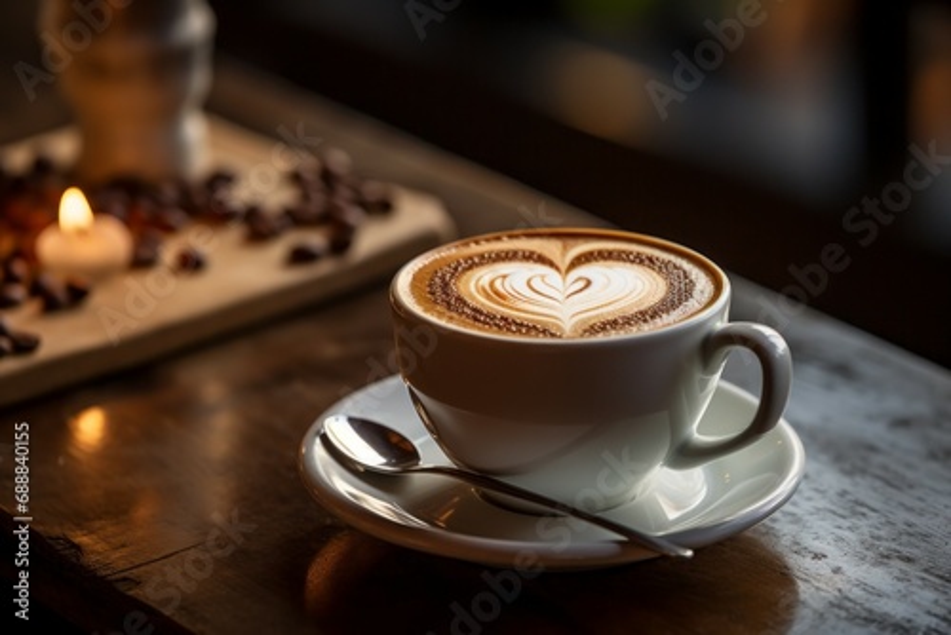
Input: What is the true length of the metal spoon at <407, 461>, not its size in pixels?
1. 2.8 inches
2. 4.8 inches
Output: 2
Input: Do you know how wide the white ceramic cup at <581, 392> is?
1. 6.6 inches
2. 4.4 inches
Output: 2
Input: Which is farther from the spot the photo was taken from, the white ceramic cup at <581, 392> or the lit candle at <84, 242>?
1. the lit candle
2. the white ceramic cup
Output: 1
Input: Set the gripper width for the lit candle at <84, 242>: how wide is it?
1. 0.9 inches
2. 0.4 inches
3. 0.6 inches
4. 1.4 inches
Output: 4
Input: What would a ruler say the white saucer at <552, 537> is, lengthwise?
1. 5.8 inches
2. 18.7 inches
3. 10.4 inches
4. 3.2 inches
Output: 1
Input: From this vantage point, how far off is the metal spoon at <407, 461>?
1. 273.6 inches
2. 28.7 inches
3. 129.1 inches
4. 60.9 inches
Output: 2
